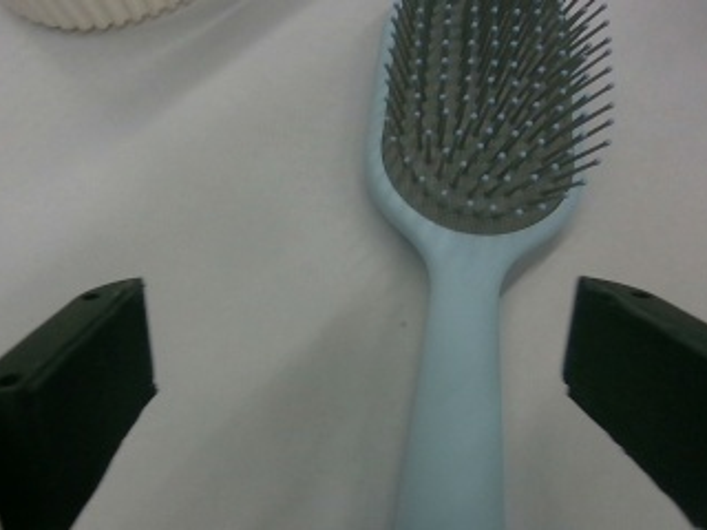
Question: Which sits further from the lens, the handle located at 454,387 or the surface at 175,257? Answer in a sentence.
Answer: I'd go with the surface at 175,257.

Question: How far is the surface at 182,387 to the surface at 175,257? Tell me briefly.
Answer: 1.8 inches

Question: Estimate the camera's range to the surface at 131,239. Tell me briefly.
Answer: Depth: 6.8 inches.

